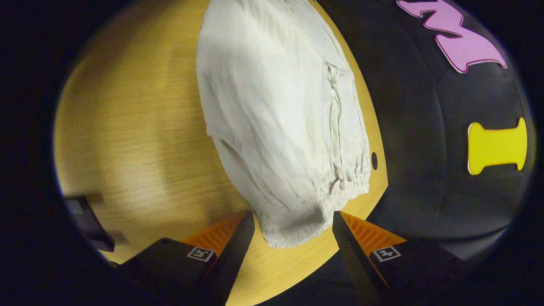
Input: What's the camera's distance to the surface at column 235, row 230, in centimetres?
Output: 11.1
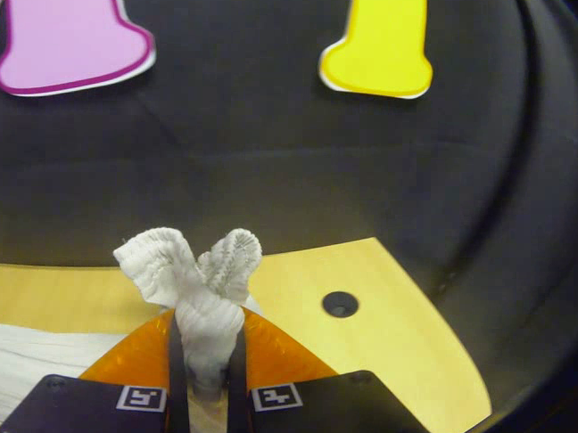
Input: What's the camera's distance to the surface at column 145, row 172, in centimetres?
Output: 36.8
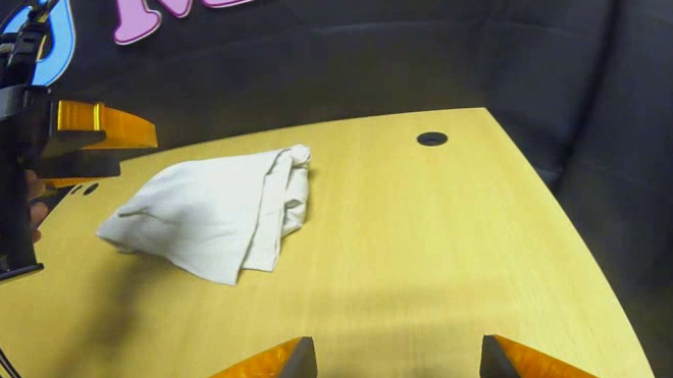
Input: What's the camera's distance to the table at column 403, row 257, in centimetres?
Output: 34.1
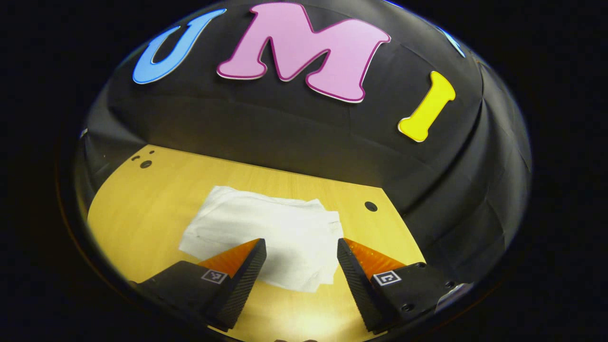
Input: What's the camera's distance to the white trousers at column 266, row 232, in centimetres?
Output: 30.4
